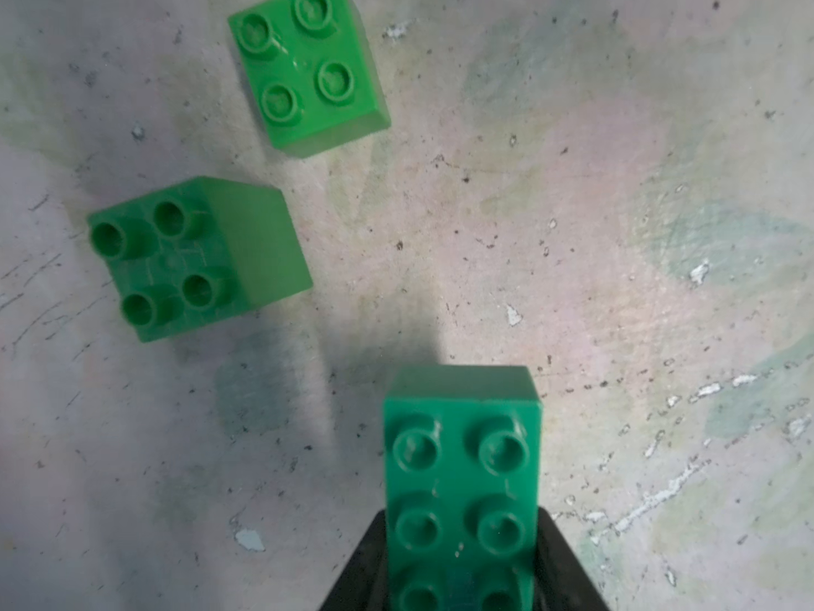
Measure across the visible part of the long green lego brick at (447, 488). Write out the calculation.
Actual size ≈ 3.0 cm
Edge pixels: (385, 488), (537, 488)
Size in the image = 537 − 385 = 152 px
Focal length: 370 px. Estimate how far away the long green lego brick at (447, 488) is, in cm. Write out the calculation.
Depth = focal length × actual size ÷ size in the image = 370 × 3.0 ÷ 152 = 7.3 cm
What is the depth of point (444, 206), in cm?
11.9
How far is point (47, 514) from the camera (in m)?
0.149
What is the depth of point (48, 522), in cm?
15.0
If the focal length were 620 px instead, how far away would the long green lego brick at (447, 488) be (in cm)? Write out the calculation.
Depth = focal length × actual size ÷ size in the image = 620 × 3.0 ÷ 152 = 12.2 cm
